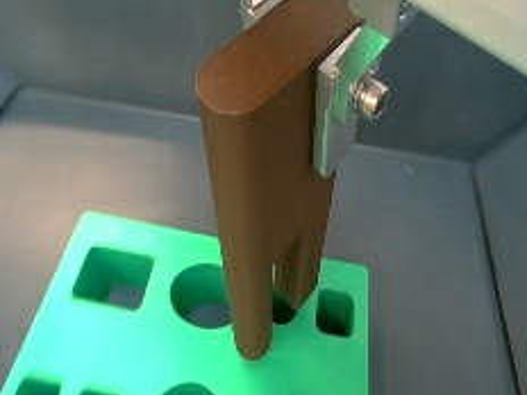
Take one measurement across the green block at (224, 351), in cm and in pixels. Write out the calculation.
Real span ≈ 22.9 cm
Opposite edges: (21, 351), (366, 351)
Apparent span = 366 − 21 = 345 px
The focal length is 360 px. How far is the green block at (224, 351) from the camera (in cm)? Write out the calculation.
Distance = focal length × real span / apparent span = 360 × 22.9 / 345 = 23.9 cm
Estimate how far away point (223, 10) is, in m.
0.35
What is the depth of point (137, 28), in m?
0.37
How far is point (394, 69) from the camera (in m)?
0.36
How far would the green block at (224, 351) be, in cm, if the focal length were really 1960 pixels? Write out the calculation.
Distance = focal length × real span / apparent span = 1960 × 22.9 / 345 = 130.1 cm
